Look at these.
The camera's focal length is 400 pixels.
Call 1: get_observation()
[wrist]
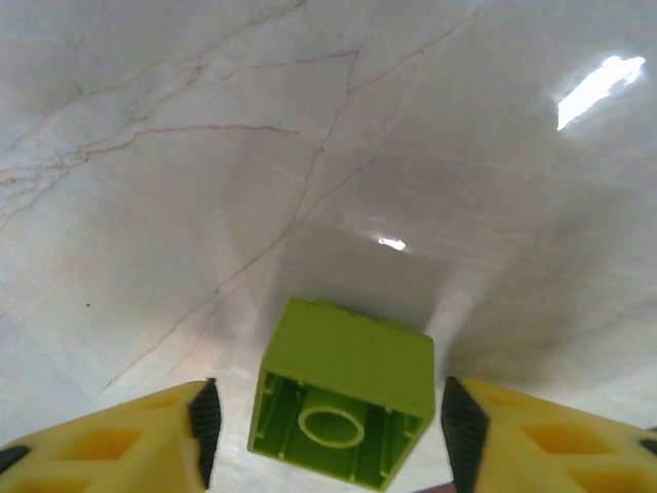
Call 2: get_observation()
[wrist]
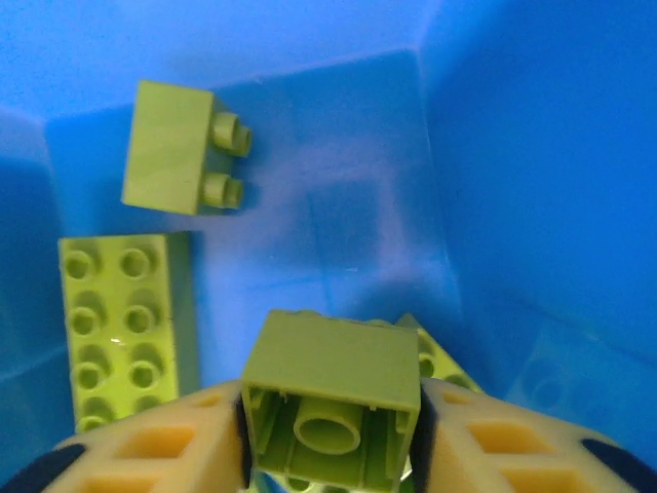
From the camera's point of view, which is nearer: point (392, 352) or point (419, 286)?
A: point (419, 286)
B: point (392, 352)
B
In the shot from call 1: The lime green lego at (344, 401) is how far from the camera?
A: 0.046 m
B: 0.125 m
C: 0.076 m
C
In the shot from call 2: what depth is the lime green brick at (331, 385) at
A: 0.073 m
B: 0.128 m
A
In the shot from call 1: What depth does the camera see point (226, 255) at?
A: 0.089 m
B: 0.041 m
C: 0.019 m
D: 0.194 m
A
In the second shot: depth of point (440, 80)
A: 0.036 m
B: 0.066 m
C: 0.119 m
C
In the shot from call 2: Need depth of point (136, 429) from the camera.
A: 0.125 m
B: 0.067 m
B
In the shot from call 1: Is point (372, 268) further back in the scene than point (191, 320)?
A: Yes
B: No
B
